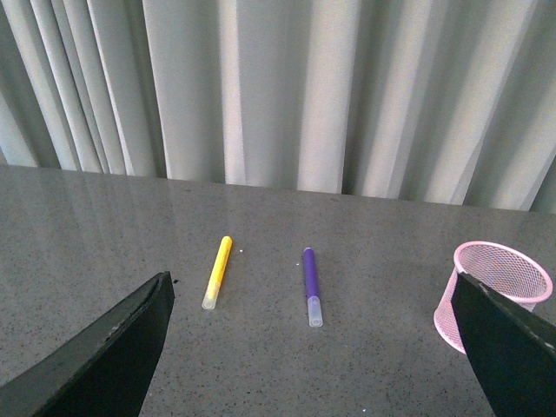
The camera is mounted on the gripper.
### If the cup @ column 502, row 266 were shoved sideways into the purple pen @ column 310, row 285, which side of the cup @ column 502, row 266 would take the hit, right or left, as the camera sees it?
left

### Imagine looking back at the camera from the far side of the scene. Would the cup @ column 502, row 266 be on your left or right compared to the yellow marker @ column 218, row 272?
left

